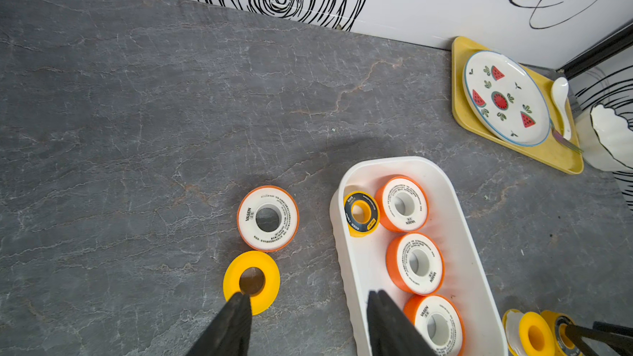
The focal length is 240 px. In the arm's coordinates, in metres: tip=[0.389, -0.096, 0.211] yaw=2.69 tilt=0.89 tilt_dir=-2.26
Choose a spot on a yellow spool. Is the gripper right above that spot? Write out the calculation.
Yellow spool: at (251, 259)
Spot straight below the gripper: (259, 281)
Error right in the image ≈ -0.012 m
Error up in the image ≈ 0.021 m
Image right, in the arm's axes = (cos(yaw), sin(yaw)) = (cos(2.69), sin(2.69)) = (-0.900, 0.436)
Image up, in the arm's axes = (-sin(yaw), cos(yaw)) = (-0.436, -0.900)
Move = error right × image right + error up × image up = -0.012 × (-0.900, 0.436) + 0.021 × (-0.436, -0.900) = (0.002, -0.024) m
Target = tip + move = (0.389, -0.096) + (0.002, -0.024) = (0.391, -0.120) m
Length of the move = √(0.002² + (-0.024)²) = 0.024 m
Lined up (within 0.02 m)? 0.024 ≥ 0.02, so no
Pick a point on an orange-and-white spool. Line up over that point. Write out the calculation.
Orange-and-white spool: at (400, 196)
Spot straight below the gripper: (259, 281)
Error right in the image ≈ 0.191 m
Error up in the image ≈ 0.101 m
Image right, in the arm's axes = (cos(yaw), sin(yaw)) = (cos(2.69), sin(2.69)) = (-0.900, 0.436)
Image up, in the arm's axes = (-sin(yaw), cos(yaw)) = (-0.436, -0.900)
Move = error right × image right + error up × image up = 0.191 × (-0.900, 0.436) + 0.101 × (-0.436, -0.900) = (-0.216, -0.008) m
Target = tip + move = (0.389, -0.096) + (-0.216, -0.008) = (0.173, -0.104) m
Length of the move = √((-0.216)² + (-0.008)²) = 0.216 m
Lined up before moving (within 0.02 m)? 0.216 ≥ 0.02, so no
